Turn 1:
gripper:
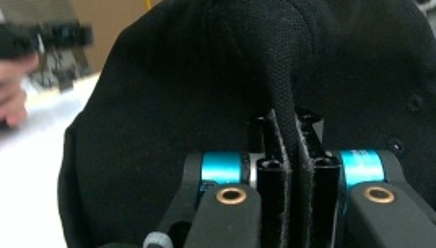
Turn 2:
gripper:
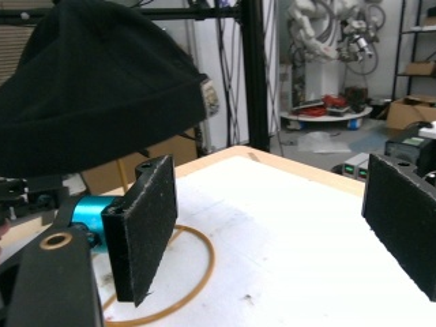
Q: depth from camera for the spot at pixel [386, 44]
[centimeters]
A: 288.3 centimetres
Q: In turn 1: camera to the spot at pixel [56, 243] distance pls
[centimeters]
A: 25.1 centimetres
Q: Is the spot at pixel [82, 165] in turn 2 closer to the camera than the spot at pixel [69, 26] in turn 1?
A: yes
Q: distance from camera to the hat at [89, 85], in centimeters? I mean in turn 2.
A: 20.1 centimetres
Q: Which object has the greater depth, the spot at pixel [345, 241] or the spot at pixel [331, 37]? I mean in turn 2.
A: the spot at pixel [331, 37]
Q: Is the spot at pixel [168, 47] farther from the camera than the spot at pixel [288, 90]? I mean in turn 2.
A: no
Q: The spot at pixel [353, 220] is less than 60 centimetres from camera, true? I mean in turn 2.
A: yes
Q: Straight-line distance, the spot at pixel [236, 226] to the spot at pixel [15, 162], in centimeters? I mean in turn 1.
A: 35.5 centimetres
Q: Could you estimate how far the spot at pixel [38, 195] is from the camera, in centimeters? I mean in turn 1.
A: 30.3 centimetres
